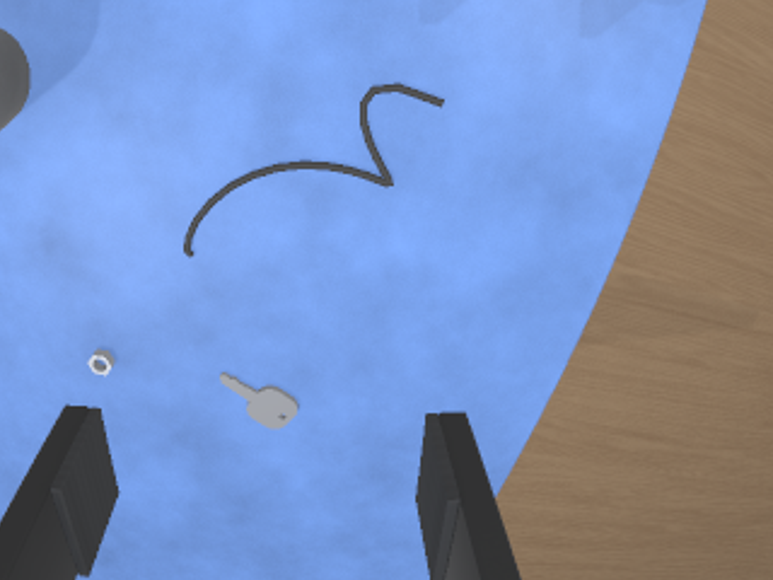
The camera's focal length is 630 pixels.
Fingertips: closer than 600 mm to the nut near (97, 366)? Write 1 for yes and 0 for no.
1
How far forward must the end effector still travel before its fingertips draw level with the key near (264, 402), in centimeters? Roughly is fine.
20
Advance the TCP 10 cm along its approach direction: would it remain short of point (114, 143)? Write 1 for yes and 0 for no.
1
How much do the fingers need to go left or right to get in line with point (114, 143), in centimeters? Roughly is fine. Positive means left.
9
